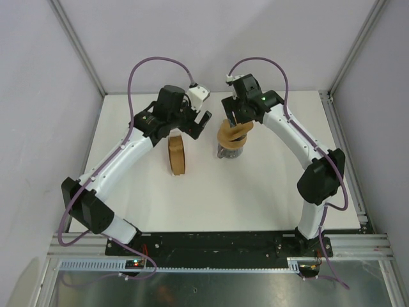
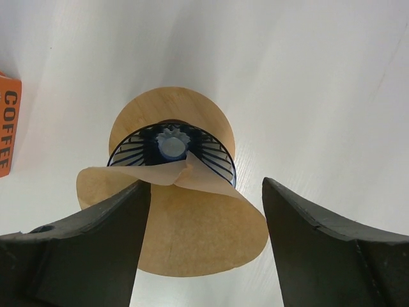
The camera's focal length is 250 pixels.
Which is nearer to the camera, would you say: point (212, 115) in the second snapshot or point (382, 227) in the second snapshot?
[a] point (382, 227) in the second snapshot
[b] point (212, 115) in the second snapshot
b
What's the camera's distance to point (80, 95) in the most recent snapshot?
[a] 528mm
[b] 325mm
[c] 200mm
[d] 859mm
b
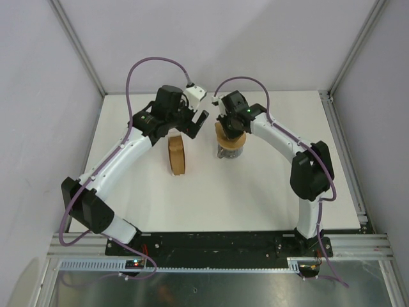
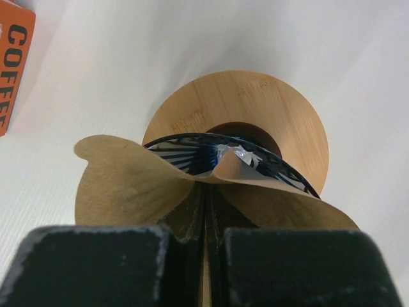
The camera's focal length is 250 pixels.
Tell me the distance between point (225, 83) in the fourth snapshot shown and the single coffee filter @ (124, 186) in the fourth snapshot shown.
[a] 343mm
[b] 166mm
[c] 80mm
c
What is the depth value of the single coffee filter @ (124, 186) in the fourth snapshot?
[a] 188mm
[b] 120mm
b
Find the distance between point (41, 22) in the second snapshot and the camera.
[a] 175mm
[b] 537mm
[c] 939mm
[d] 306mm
d
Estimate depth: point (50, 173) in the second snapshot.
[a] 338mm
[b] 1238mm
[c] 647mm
a
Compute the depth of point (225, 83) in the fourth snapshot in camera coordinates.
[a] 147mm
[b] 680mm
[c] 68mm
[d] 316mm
a
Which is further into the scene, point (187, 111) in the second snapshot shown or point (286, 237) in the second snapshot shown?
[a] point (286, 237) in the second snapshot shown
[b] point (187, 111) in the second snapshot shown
b
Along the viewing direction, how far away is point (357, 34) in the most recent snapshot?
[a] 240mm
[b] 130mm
a
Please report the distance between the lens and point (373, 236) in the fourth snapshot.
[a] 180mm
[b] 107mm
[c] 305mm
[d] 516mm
c
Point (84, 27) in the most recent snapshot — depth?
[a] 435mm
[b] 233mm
b
